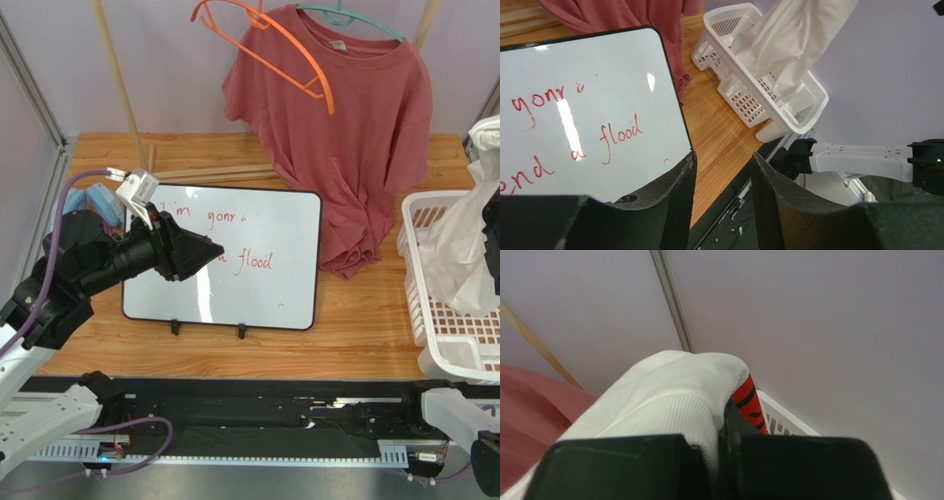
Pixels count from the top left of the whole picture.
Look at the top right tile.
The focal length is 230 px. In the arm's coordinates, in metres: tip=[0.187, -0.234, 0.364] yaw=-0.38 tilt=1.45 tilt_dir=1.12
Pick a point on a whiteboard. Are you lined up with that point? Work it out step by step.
Whiteboard: pixel (578, 104)
Spot straight below the gripper: (626, 225)
Error right in the image ≈ -0.122 m
Error up in the image ≈ 0.130 m
Image right, in the arm's axes = (cos(yaw), sin(yaw)) = (cos(-0.38), sin(-0.38)) = (0.929, -0.371)
Image up, in the arm's axes = (-sin(yaw), cos(yaw)) = (0.371, 0.929)
Move = error right × image right + error up × image up = -0.122 × (0.929, -0.371) + 0.130 × (0.371, 0.929) = (-0.065, 0.166) m
Target = tip + move = (0.187, -0.234) + (-0.065, 0.166) = (0.122, -0.068) m
Distance to move = √((-0.065)² + 0.166²) = 0.178 m
Lined up (within 0.02 m)? 0.178 ≥ 0.02, so no
